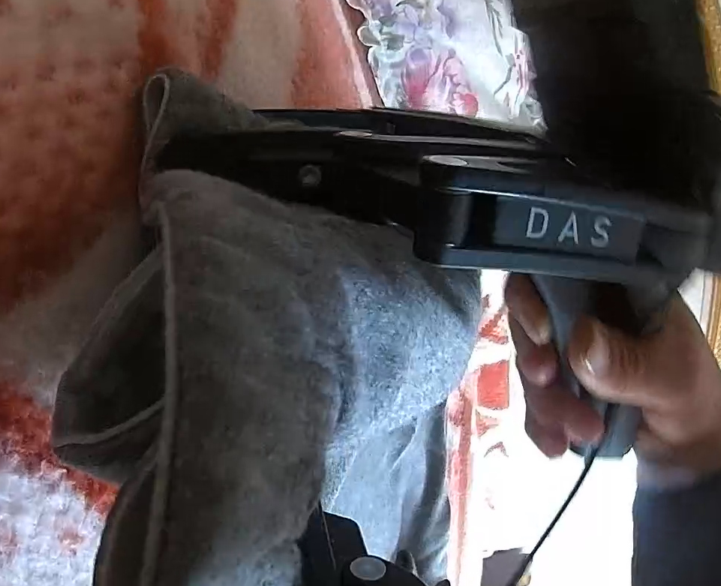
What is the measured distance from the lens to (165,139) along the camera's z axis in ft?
0.386

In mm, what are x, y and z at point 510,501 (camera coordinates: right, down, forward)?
(394, 494, 1029)

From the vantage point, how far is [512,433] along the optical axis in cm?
90.5

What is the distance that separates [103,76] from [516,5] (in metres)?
0.120

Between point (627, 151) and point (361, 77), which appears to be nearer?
point (627, 151)

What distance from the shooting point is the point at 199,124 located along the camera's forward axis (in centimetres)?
12.4

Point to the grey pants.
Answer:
(244, 366)

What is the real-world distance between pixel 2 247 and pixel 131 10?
9.5cm

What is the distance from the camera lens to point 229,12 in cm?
18.4

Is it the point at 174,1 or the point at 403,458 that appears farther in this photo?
the point at 403,458

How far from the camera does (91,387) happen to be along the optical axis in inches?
2.70

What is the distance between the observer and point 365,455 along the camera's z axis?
257 mm

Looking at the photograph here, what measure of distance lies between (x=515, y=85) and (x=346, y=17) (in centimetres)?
24.2

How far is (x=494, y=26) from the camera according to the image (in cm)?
41.7

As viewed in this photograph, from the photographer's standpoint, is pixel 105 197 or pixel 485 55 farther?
pixel 485 55

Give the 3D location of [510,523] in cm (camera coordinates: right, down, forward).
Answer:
(42.7, 58.5, 108.3)

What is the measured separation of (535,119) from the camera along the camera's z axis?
0.532 meters

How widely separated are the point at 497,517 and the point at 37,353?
1.203m
